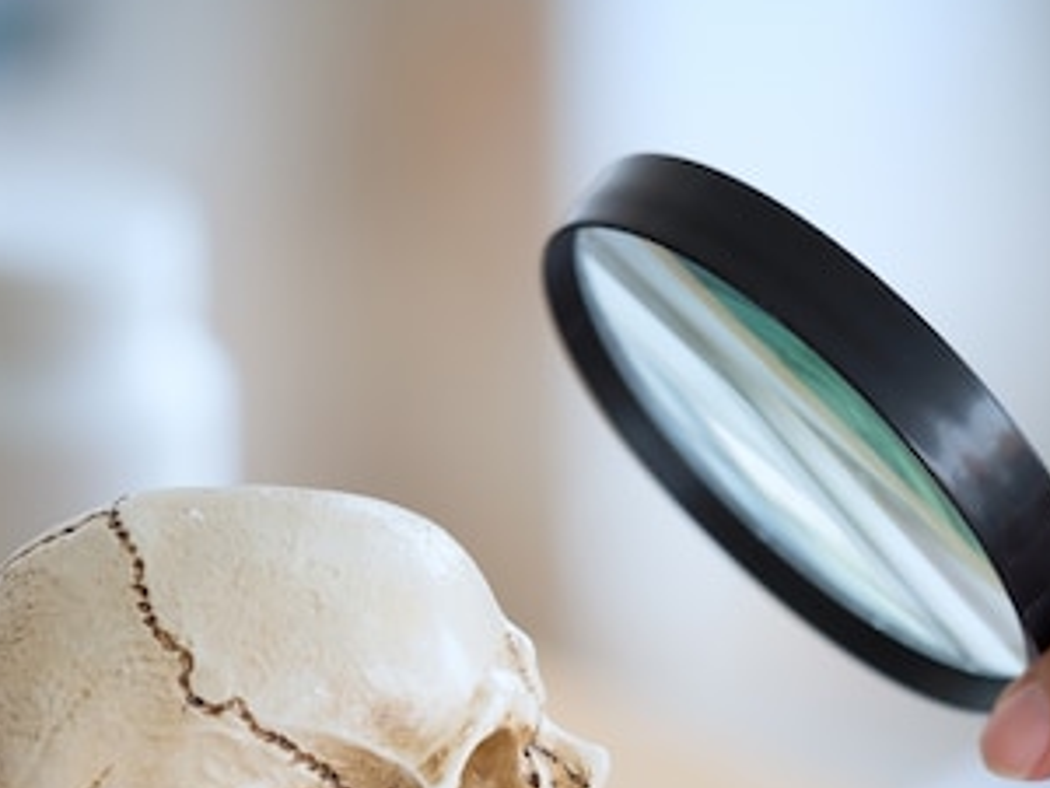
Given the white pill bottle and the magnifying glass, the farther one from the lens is the white pill bottle.
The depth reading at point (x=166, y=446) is 82.8 cm.
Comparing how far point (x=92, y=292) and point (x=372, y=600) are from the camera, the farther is point (x=92, y=292).
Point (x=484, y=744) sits 52.2 cm from the camera.
